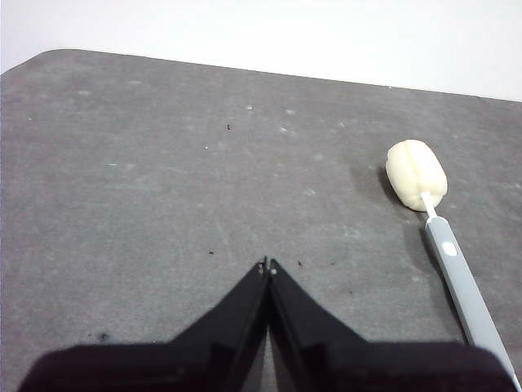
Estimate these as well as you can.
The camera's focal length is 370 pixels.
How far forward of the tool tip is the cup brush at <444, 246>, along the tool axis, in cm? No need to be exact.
~17 cm.
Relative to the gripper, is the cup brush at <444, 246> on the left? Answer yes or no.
No.
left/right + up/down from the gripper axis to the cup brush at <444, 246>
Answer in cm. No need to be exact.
Right: 15 cm, down: 8 cm.
